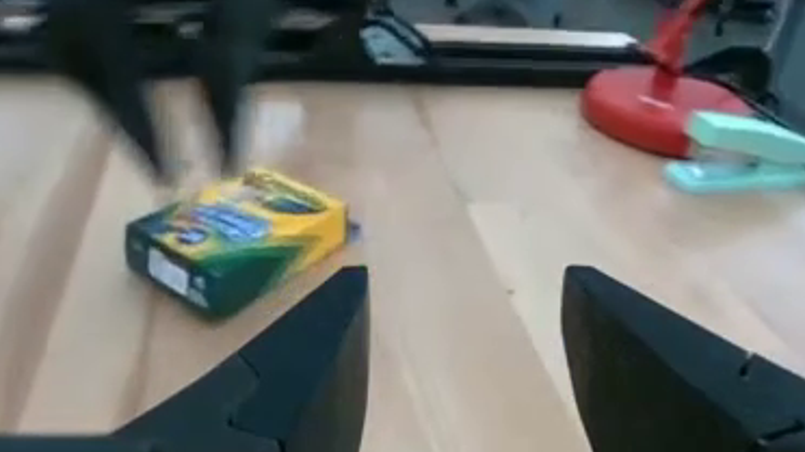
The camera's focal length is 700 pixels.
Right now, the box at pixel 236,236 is 26.5 cm from the gripper tips.
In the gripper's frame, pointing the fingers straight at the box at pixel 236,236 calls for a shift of 9.4 cm to the left and 10.1 cm down.
